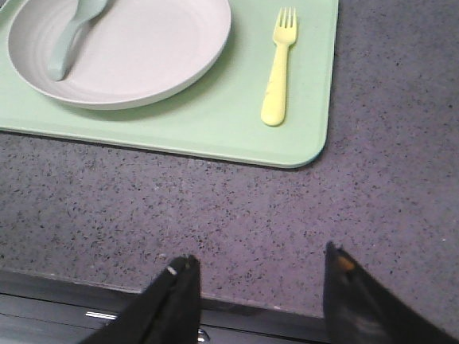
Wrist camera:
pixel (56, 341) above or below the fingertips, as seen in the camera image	below
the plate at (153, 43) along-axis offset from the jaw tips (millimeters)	352
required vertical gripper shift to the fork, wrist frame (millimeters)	70 up
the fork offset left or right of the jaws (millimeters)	31 right
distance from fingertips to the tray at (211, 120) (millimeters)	275
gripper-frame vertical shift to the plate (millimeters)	55 up
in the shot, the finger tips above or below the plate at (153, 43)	below
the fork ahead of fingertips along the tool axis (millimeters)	366
